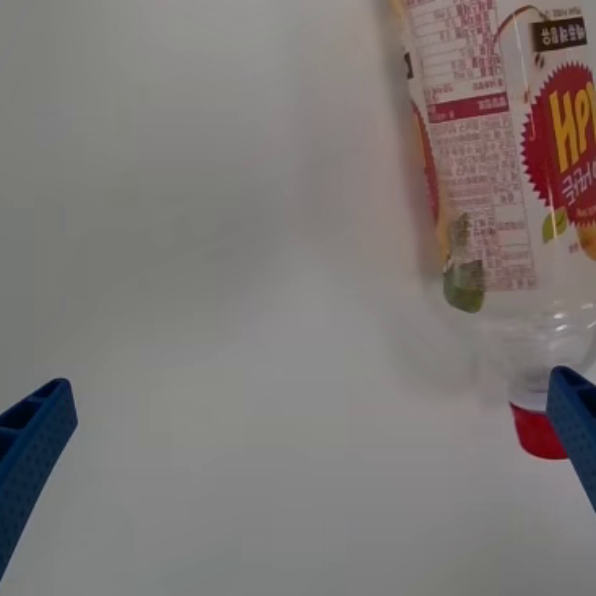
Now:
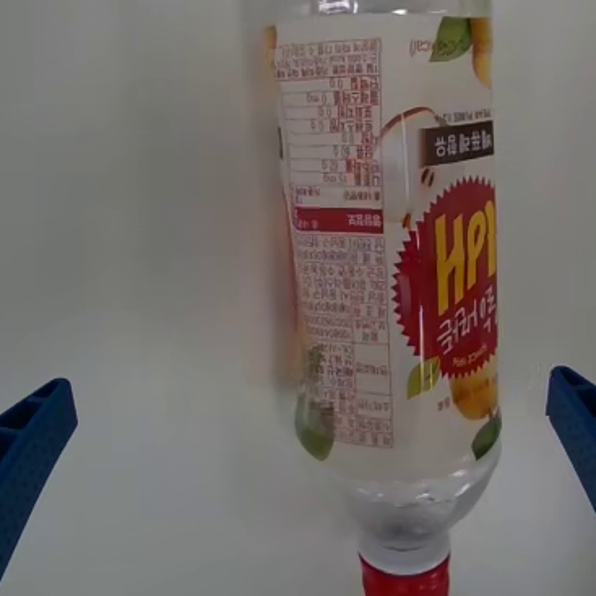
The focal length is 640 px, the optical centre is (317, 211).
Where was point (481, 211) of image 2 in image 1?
[583, 90]
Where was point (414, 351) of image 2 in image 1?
[545, 203]
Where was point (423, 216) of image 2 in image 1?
[539, 92]
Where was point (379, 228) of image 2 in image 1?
[505, 107]
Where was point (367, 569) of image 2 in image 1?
[519, 412]
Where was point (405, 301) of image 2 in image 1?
[533, 163]
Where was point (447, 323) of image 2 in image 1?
[568, 180]
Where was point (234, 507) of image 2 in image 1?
[399, 379]
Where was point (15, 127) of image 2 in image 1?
[208, 73]
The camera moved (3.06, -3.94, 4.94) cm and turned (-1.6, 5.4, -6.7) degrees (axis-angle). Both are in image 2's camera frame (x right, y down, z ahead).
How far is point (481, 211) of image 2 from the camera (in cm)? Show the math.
Same point in image 1: (583, 90)
Lens distortion: small
Corrected for the turn = (583, 90) rotated by (1.6, -5.4, 6.7) degrees = (529, 103)
Shift in y = 103 - 211 = -108 px
Pixels from centre = 103 - 211 = -108 px
Depth = (focal length × move down - pixels from centre × move ahead) / shift = (640 × (-3.94) - (-108) × 4.94) / (-108) = (-2521.6 - (-533.52)) / (-108) = -1988.08 / (-108) = 18.4 cm
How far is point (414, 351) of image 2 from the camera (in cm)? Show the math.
Same point in image 1: (545, 203)
Lens distortion: small
Corrected for the turn = (545, 203) rotated by (1.6, -5.4, 6.7) degrees = (480, 208)
Shift in y = 208 - 351 = -143 px
Pixels from centre = 208 - 211 = -3 px
Depth = (focal length × move down - pixels from centre × move ahead) / shift = (640 × (-3.94) - (-3) × 4.94) / (-143) = (-2521.6 - (-14.82)) / (-143) = -2506.78 / (-143) = 17.5 cm
